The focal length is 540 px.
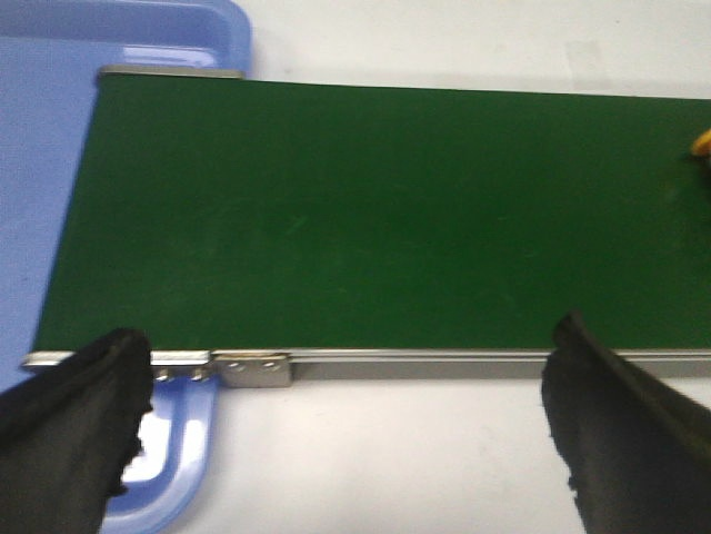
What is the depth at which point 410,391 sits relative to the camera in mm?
308

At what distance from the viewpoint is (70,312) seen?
0.799 ft

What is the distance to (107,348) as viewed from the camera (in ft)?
0.297

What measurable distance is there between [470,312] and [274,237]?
101mm

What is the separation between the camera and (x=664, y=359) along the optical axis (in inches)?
10.35

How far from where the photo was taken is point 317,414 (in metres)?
0.298

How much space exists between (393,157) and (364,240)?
5.2 cm

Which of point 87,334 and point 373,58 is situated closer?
point 87,334

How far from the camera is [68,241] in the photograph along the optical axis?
258 millimetres

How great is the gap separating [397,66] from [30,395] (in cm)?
37.1

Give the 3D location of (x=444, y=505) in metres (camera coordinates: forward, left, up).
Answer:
(0.285, -0.046, -0.137)

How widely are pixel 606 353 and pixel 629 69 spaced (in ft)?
1.320

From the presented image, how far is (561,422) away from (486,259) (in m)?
0.178

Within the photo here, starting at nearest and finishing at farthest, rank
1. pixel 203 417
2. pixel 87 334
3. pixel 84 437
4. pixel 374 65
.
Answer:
pixel 84 437, pixel 87 334, pixel 203 417, pixel 374 65

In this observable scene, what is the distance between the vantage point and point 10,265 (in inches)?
12.54

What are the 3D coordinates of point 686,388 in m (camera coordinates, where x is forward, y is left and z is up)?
(0.308, -0.185, -0.082)

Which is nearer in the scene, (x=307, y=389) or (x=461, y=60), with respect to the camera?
(x=307, y=389)

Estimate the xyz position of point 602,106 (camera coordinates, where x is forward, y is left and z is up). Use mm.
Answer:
(316, -142, 78)

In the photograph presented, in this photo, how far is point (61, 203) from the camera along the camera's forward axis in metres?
0.335

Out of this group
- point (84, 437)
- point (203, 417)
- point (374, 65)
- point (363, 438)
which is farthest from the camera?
point (374, 65)

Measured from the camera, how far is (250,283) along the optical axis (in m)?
0.256

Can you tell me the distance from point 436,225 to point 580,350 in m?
0.189

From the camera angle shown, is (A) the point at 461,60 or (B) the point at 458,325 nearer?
(B) the point at 458,325
